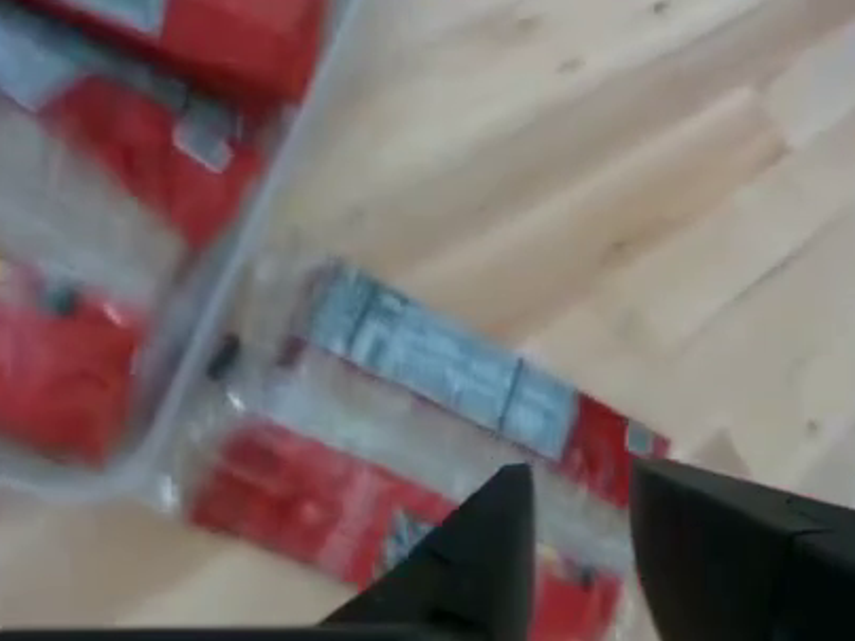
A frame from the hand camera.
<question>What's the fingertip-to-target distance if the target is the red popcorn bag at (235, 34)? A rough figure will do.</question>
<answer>18 centimetres</answer>
